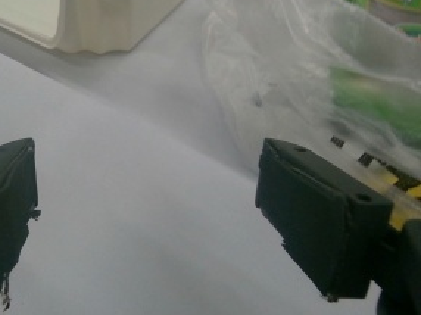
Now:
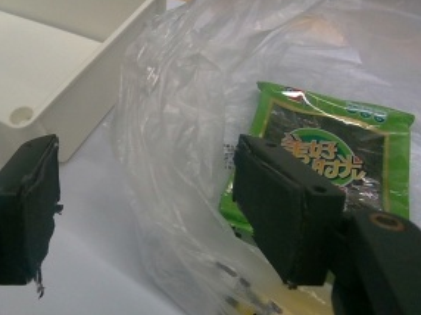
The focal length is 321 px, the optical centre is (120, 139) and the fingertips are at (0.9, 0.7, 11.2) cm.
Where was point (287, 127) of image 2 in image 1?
[390, 21]
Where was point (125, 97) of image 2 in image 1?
out of view
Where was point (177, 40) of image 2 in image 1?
out of view
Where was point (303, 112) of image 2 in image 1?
[406, 9]
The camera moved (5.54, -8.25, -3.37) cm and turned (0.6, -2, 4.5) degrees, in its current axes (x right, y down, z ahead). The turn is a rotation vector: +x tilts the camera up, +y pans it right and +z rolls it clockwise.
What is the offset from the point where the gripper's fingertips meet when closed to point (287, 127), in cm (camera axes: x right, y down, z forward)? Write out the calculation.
Same point in image 1: (390, 21)
Lens distortion: small
Without the rotation = (390, 21) rotated by (-0.6, 2, -4.5) degrees = (398, 0)
Shift in y = 0 − 127 = -127 px
Pixels from centre = 0 − 139 = -139 px
Depth = (focal length × move down − pixels from centre × move ahead) / shift = (321 × (-8.25) − (-139) × (-3.37)) / (-127) = (-2648.25 − 468.43) / (-127) = -3116.68 / (-127) = 24.5 cm
Right of the camera = (x − centre x) × depth / focal length = (287 − 120) × 24.5 / 321 = 12.7 cm
Down from the camera = (y − centre y) × depth / focal length = (127 − 139) × 24.5 / 321 = -0.9 cm
From the fingertips = (right, down, depth) − fingertips = (12.7, -0.9, 24.5) − (0.9, 0.7, 11.2) = (11.8, -1.6, 13.3) cm
Between the fingers? no
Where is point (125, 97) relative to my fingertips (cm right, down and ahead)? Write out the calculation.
Same point in image 1: out of view, so can't triangulate
Depth by eye ≈ 17.6 cm
Right of the camera = (x − centre x) × depth / focal length = (125 − 120) × 17.6 / 321 = 0.3 cm
Down from the camera = (y − centre y) × depth / focal length = (97 − 139) × 17.6 / 321 = -2.3 cm
From the fingertips = (right, down, depth) − fingertips = (0.3, -2.3, 17.6) − (0.9, 0.7, 11.2) = (-0.6, -3.0, 6.4) cm
Between the fingers? no
